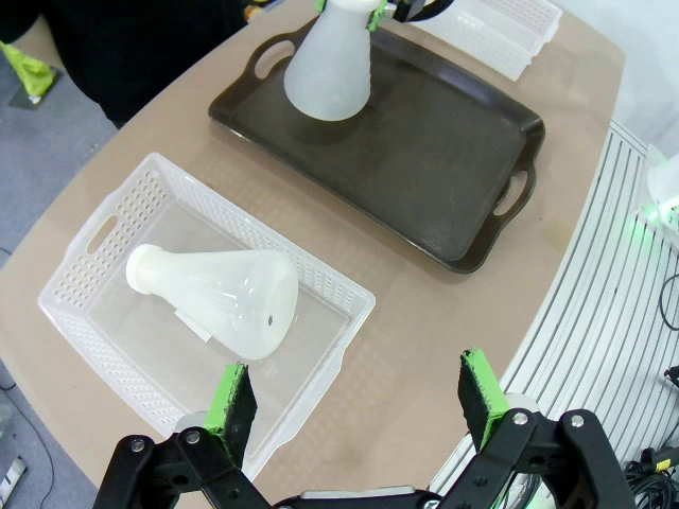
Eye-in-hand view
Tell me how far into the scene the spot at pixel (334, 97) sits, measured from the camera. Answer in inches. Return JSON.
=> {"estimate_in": 16.1}
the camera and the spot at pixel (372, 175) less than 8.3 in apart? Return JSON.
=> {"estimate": false}
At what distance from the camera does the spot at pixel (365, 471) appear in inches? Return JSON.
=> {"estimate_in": 13.9}
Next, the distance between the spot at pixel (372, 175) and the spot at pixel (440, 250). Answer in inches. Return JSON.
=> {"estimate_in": 4.8}
